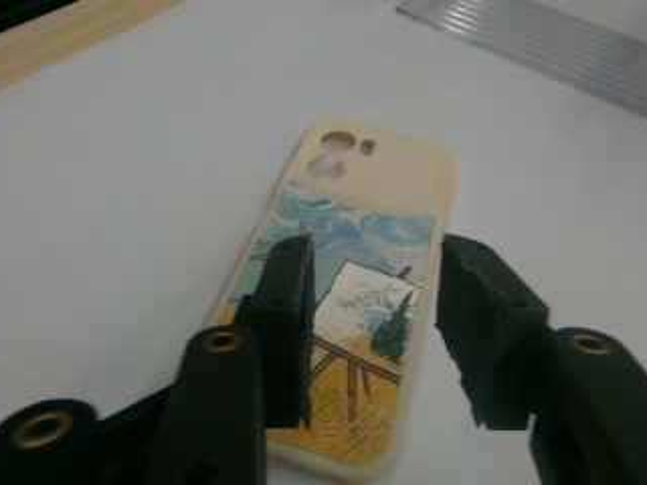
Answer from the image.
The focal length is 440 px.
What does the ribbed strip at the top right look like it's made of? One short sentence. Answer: It looks like clear plastic.
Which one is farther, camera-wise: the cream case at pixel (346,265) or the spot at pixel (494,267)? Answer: The cream case at pixel (346,265), by depth.
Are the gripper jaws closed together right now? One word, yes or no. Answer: No
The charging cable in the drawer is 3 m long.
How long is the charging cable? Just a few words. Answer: 3 m long
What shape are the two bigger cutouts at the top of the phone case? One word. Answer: Round
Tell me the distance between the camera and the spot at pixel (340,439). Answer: 6.0 inches from the camera.
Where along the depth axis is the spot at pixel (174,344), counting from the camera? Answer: Close to 7.1 inches.
